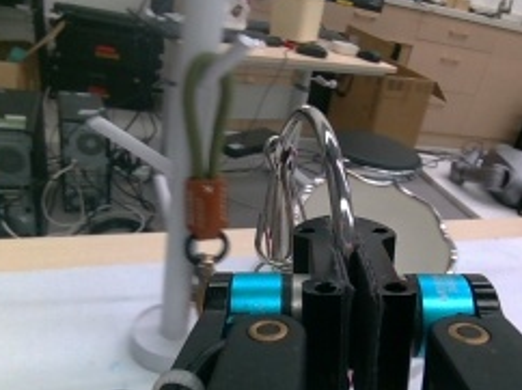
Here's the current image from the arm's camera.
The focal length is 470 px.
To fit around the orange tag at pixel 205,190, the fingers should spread 2 cm.
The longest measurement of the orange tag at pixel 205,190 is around 3 cm.
